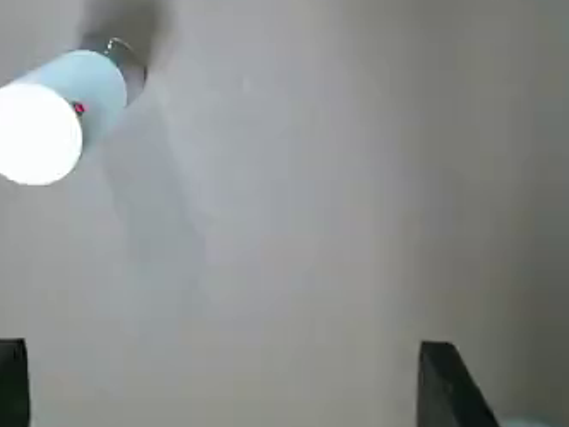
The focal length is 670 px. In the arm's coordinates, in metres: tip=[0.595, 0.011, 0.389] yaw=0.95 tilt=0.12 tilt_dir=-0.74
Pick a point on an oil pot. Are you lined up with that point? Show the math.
Oil pot: pixel (52, 117)
Where the gripper would land: (268, 79)
Error right in the image: about -0.113 m
Error up in the image: about 0.010 m, after correcting for the viewing angle (in raw pixels, the point is below the landing spot)
Image right, in the arm's axes = (cos(yaw), sin(yaw)) = (cos(0.95), sin(0.95)) = (0.582, 0.813)
Image up, in the arm's axes = (-sin(yaw), cos(yaw)) = (-0.813, 0.582)
Move = error right * image right + error up * image up = -0.113 * (0.582, 0.813) + 0.010 * (-0.813, 0.582) = (-0.074, -0.086) m
Target = tip + move = (0.595, 0.011) + (-0.074, -0.086) = (0.521, -0.075) m
Length of the move = sqrt((-0.074)^2 + (-0.086)^2) = 0.113 m
Lined up (within 0.02 m)? 0.113 >= 0.02, so no
